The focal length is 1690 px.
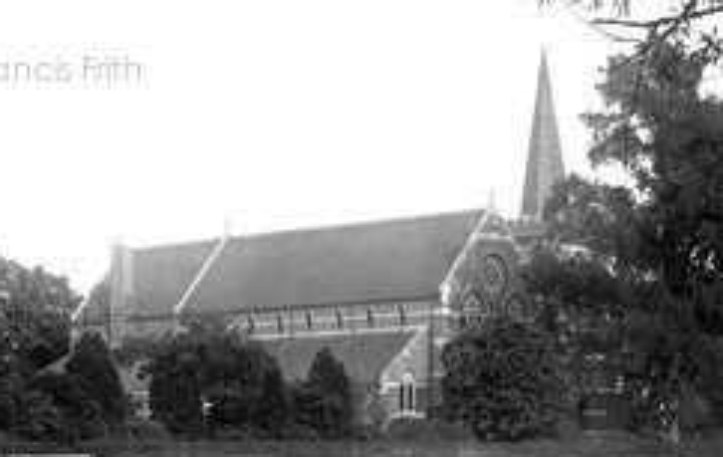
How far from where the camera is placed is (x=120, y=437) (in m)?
69.3

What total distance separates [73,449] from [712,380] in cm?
3011

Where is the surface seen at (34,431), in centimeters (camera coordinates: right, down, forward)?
(-1296, 808, 6732)

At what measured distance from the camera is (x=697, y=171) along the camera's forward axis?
7505cm

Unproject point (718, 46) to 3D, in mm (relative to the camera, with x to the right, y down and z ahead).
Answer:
(2504, -1278, 11790)

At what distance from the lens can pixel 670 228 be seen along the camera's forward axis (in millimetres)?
77214

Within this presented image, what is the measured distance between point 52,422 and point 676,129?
99.1ft

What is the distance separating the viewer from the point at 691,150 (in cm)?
7599

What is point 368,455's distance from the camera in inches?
2701

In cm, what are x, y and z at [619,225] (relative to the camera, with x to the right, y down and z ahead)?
(1209, -14, 7847)

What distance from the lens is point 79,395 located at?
68751 millimetres

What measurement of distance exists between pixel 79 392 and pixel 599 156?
25.4 m

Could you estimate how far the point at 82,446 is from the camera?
62667 mm

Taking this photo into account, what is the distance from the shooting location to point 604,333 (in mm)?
78603

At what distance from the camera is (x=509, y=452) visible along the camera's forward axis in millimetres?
73954
